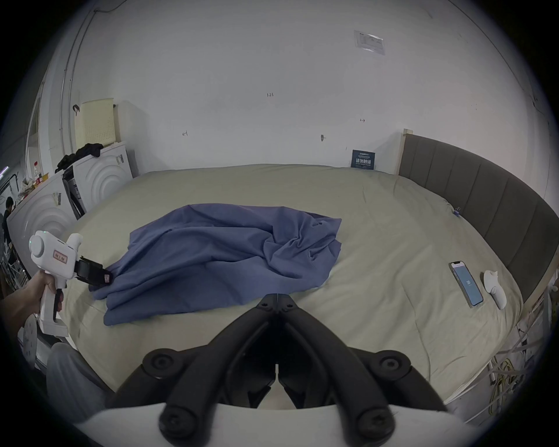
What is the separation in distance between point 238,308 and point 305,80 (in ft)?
3.817

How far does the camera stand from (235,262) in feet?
0.977

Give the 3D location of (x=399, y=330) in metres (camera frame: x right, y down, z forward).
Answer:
(0.193, 0.171, 0.181)

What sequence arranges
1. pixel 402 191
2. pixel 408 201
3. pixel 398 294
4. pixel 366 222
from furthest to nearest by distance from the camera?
pixel 402 191 > pixel 408 201 > pixel 366 222 > pixel 398 294

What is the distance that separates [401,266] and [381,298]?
0.358 ft

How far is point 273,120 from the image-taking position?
3.003 ft

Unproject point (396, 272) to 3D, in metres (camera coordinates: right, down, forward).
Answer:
(0.245, 0.101, 0.281)

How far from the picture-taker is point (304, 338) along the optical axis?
62mm

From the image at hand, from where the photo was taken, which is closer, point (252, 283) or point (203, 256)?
point (252, 283)

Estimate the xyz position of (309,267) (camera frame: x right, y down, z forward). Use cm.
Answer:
(5.6, 8.1, 29.5)

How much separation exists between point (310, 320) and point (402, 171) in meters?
1.193

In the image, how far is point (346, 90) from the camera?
762 millimetres

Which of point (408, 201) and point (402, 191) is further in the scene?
point (402, 191)

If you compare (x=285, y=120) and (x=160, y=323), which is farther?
(x=285, y=120)

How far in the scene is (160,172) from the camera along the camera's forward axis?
1008 millimetres

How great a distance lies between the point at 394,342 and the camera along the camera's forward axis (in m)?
0.167

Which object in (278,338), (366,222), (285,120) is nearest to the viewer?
(278,338)

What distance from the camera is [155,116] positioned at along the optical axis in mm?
872

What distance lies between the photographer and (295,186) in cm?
64.2

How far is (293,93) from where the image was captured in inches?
32.04

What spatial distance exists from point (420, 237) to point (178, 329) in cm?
59.3

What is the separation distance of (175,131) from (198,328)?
1.311 meters

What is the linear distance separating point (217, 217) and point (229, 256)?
13.2cm
